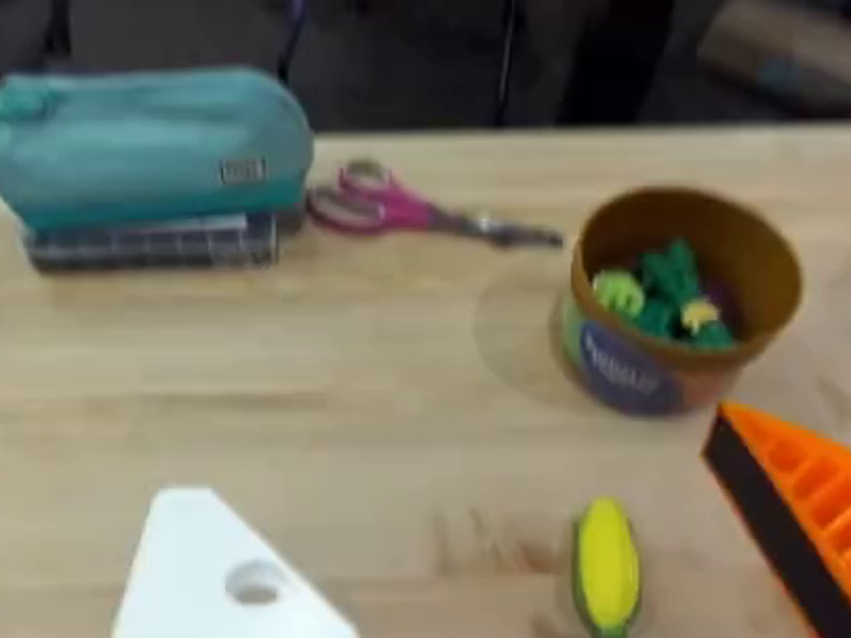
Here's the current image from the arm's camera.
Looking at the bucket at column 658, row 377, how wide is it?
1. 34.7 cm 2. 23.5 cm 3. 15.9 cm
3.
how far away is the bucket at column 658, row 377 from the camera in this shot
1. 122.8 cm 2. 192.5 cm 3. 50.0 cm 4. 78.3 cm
3.
